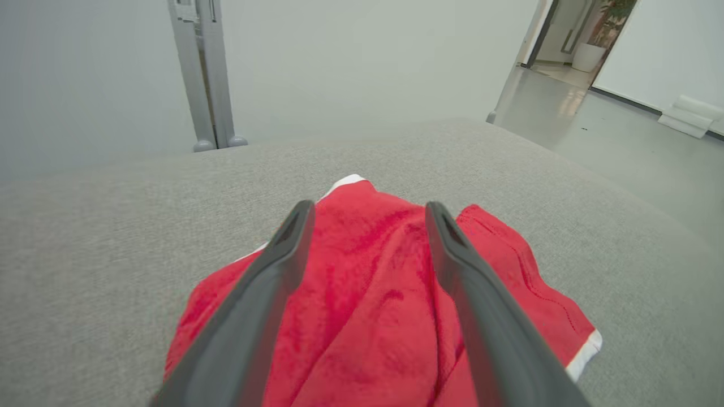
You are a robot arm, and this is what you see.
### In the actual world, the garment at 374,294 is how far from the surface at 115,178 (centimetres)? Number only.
28.1

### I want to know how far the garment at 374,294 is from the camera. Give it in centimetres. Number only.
14.5

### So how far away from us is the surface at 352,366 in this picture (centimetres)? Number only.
12.2

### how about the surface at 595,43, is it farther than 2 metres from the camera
Yes

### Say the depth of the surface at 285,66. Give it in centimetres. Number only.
59.9

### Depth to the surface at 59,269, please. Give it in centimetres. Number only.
17.2

